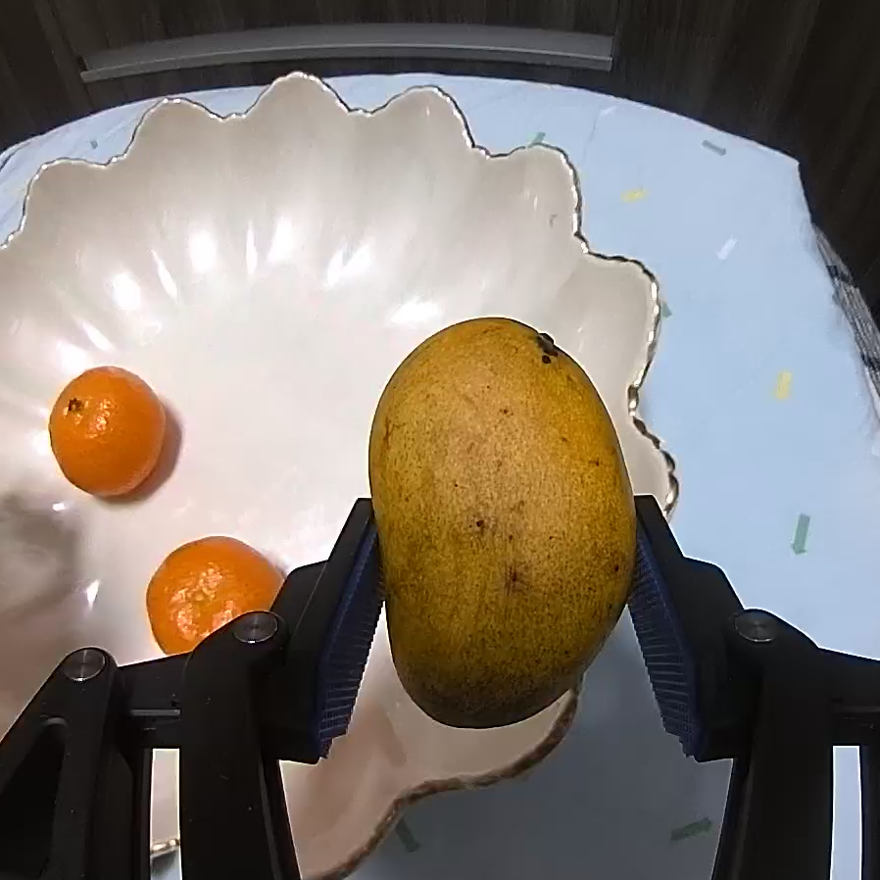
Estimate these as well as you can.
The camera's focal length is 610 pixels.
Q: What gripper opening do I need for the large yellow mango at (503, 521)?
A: 4.4 cm
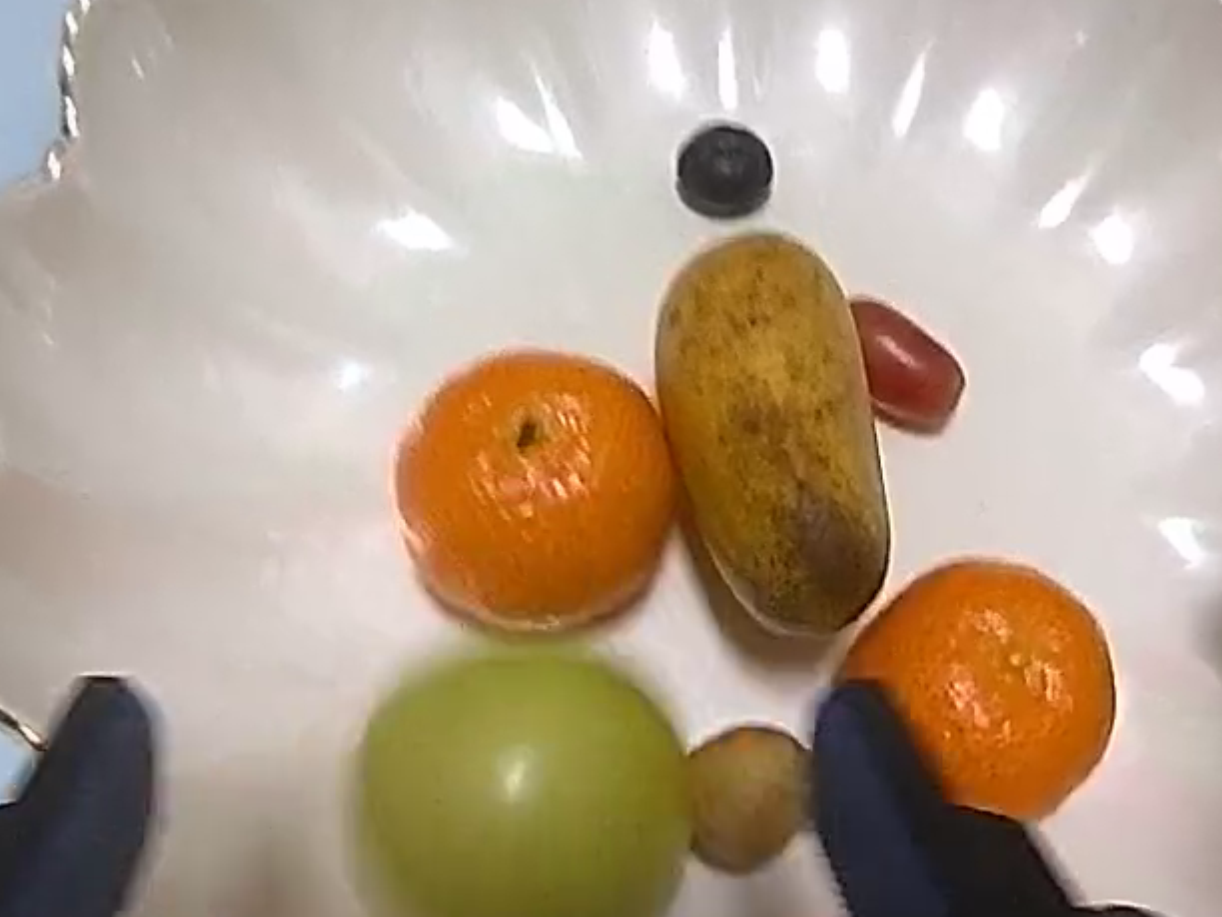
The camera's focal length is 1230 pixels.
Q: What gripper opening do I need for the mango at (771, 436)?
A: 3.2 cm
